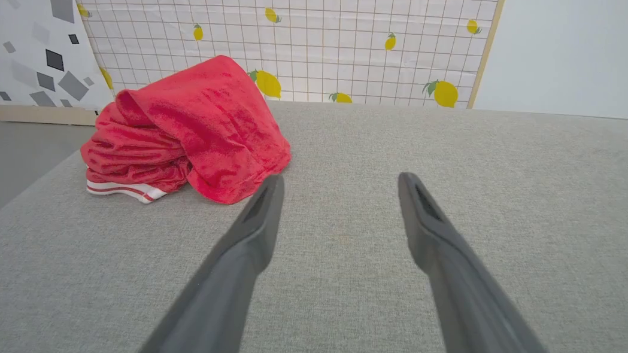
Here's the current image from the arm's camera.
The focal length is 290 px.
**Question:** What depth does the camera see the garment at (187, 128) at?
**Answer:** Its depth is about 9.6 inches.

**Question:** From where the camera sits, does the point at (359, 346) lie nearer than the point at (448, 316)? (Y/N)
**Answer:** N

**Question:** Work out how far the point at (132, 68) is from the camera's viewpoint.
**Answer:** Roughly 38.1 inches from the viewpoint.

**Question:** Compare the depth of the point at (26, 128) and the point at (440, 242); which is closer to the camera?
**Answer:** It's the point at (440, 242).

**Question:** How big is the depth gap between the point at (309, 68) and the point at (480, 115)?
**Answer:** About 19.1 inches.

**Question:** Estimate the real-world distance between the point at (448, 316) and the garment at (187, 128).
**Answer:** 9.2 inches or so.

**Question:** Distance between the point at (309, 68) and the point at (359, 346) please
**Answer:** The distance is about 33.8 inches.

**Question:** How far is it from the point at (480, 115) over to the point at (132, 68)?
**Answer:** Close to 41.2 inches.

